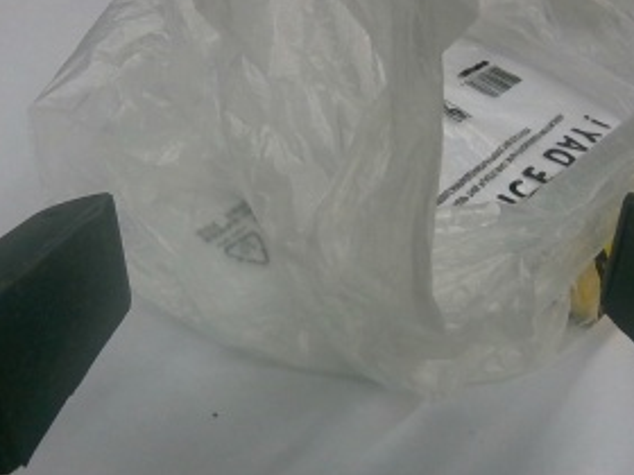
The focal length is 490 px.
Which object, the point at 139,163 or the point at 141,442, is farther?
the point at 139,163

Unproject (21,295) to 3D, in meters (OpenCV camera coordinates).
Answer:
(-0.038, 0.007, 0.064)

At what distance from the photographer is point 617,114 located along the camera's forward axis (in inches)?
10.67

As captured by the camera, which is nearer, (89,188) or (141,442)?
(141,442)

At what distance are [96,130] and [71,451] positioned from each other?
102mm

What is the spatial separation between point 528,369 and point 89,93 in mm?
173

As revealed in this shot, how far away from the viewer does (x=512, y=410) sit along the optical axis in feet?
0.497

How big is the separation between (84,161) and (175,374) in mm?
80

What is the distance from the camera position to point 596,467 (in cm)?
14.2

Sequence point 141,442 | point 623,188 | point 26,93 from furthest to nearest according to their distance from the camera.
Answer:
point 26,93 → point 623,188 → point 141,442

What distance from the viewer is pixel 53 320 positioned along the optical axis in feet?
0.231

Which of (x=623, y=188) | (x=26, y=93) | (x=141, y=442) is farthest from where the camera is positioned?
(x=26, y=93)

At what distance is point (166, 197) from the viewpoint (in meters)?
0.185

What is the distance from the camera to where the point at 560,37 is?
11.78 inches

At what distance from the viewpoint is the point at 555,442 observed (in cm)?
14.6

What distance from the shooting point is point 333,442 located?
14.0 cm

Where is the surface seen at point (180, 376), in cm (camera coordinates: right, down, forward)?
(-4.1, 4.2, 14.9)

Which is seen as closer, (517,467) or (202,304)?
(517,467)

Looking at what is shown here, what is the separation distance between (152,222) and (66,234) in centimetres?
10.6

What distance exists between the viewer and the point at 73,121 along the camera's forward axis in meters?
0.167

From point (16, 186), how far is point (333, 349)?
0.464ft

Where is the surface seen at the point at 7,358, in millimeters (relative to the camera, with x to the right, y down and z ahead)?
(-38, 15, 62)

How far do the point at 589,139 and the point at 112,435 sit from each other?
0.840 feet
